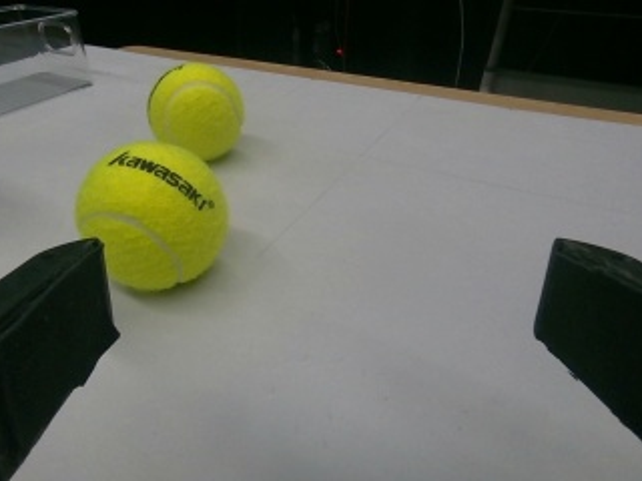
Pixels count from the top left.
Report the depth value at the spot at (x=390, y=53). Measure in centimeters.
approx. 165 centimeters
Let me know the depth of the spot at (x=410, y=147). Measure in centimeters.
approx. 33 centimeters
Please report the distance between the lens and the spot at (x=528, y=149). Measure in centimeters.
approx. 33 centimeters
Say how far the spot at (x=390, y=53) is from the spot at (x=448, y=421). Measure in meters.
approx. 1.69 meters
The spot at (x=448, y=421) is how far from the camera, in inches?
approx. 6 inches
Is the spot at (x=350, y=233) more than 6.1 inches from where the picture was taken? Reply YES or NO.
YES
